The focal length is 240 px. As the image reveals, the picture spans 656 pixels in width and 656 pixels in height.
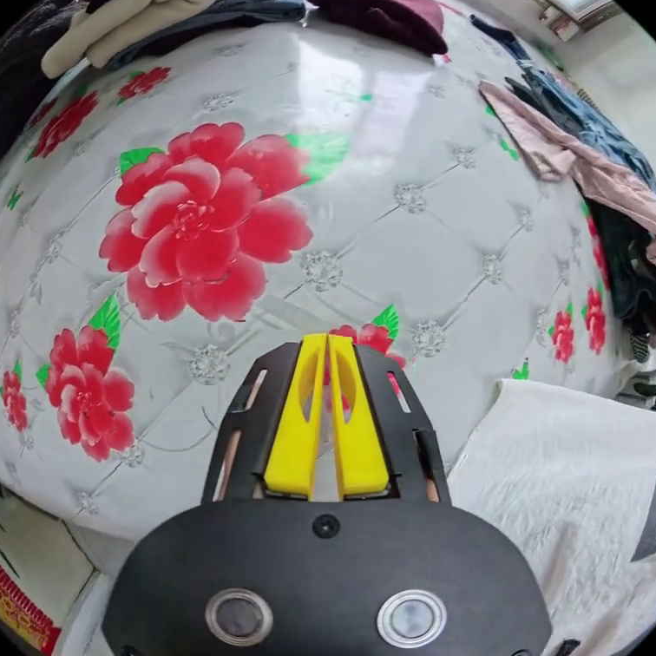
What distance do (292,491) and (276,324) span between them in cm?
15.1

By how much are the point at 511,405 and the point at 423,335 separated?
0.167 metres

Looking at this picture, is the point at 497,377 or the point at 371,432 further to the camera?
the point at 497,377

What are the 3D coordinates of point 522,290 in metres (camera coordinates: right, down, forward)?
(0.248, -0.050, 0.252)

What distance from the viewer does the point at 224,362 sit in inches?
7.48

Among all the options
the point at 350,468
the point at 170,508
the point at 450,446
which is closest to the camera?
the point at 350,468

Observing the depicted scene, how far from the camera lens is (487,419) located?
23.7 cm

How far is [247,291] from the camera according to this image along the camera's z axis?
19.5 cm

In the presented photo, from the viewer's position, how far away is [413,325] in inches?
8.63

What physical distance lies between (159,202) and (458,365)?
0.335 m

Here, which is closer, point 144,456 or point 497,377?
point 144,456

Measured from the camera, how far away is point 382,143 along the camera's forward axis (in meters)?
0.221

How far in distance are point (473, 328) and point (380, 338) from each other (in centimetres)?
11.0

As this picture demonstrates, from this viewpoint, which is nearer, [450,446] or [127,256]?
[127,256]

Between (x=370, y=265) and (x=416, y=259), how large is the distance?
0.049 meters

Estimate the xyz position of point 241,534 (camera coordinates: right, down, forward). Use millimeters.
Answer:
(-20, 47, 41)

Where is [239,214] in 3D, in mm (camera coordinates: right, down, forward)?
(-78, -99, 194)

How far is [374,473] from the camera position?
0.063 metres

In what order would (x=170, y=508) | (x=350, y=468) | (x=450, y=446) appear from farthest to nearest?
(x=450, y=446), (x=170, y=508), (x=350, y=468)

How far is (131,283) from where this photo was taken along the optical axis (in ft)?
0.578

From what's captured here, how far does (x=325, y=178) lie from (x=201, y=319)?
0.170m

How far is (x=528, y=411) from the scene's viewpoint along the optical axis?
0.251 metres

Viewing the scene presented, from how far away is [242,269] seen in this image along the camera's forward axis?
0.194 metres
